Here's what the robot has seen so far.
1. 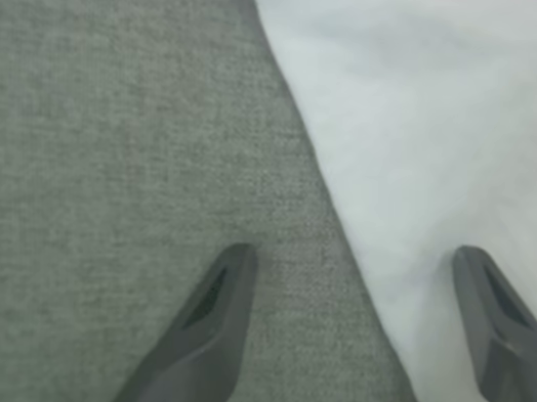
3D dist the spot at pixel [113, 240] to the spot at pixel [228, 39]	5cm.
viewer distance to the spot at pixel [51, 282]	9cm.
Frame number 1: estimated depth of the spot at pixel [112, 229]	10cm.
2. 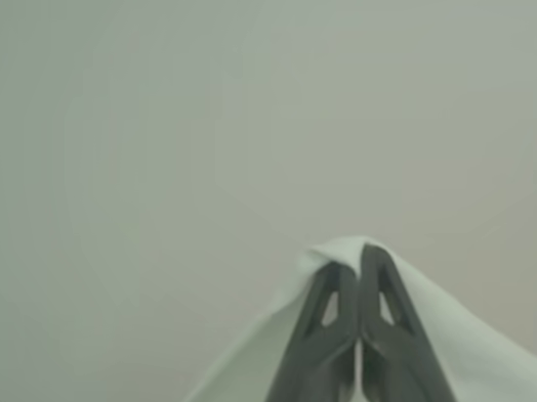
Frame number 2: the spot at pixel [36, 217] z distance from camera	27cm.
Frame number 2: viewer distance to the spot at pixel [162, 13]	29cm.
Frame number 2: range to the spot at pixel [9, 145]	27cm.
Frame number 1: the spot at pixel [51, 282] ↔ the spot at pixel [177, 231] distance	2cm.
